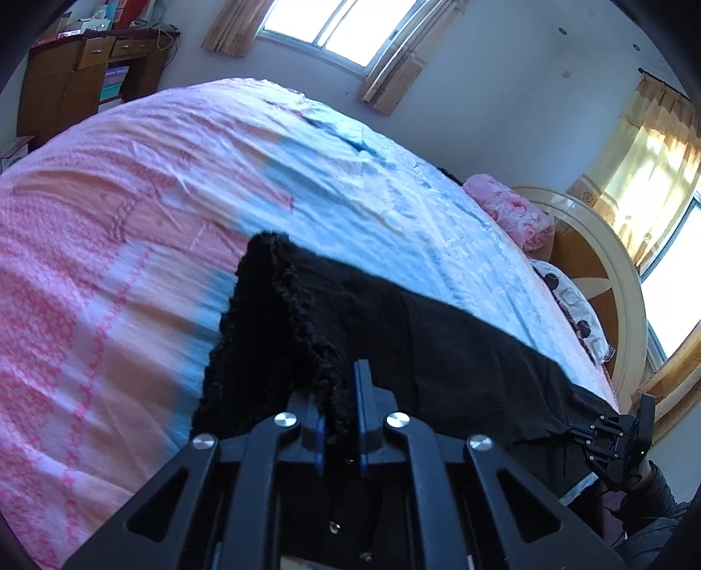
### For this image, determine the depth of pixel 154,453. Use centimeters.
9.0 cm.

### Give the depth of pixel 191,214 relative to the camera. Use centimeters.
18.0 cm.

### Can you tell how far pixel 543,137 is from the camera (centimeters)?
139.4 cm.

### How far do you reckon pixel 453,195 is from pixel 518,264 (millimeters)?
385 mm.

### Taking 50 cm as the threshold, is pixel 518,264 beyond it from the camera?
Yep.

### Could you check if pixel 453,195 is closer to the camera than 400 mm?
Nope.

